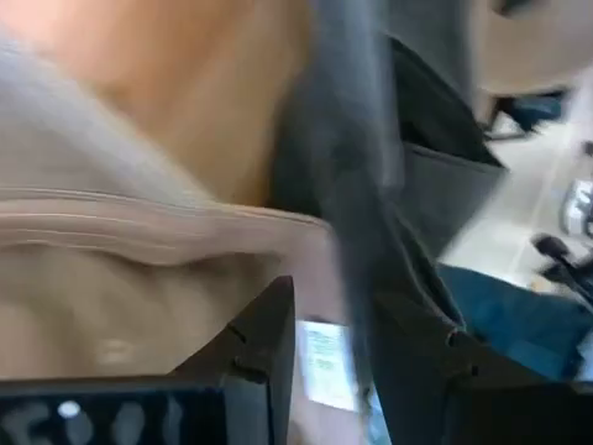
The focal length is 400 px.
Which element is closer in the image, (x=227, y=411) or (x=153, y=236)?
(x=227, y=411)

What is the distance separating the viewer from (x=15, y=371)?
12.6cm

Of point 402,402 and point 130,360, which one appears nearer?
point 402,402

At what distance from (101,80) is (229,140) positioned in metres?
0.06

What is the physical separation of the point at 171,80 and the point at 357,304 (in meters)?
0.12

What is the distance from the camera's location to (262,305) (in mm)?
86

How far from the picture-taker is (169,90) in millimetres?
158

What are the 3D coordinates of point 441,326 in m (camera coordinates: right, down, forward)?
(0.028, 0.020, 0.077)

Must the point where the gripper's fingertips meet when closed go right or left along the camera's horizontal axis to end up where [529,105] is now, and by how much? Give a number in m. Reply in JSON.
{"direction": "right", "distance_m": 0.192}

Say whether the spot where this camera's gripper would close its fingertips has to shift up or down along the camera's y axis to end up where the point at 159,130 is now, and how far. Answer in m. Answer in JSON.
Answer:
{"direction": "up", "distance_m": 0.056}

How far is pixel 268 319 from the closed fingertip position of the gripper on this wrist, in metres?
0.03

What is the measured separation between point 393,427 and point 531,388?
47 mm

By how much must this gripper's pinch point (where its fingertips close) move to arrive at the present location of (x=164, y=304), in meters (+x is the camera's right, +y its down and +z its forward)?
(-0.061, 0.012, 0.046)

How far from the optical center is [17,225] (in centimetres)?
12.4

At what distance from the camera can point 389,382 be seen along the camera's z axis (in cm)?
8.5

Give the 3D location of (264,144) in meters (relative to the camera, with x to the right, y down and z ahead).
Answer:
(-0.015, -0.037, 0.191)

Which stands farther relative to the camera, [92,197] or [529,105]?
[529,105]

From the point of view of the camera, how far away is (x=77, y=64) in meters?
0.13

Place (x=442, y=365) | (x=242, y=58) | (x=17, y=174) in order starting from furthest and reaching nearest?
(x=242, y=58)
(x=17, y=174)
(x=442, y=365)

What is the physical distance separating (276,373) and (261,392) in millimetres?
13

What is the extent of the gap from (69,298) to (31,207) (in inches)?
1.32

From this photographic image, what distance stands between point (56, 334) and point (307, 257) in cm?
9.3

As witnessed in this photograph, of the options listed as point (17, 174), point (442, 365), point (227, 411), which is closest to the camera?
point (227, 411)

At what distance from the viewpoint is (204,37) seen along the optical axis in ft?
0.54

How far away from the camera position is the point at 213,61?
0.17 meters

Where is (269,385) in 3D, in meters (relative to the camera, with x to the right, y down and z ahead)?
(-0.004, 0.025, 0.061)

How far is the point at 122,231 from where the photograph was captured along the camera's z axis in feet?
0.46
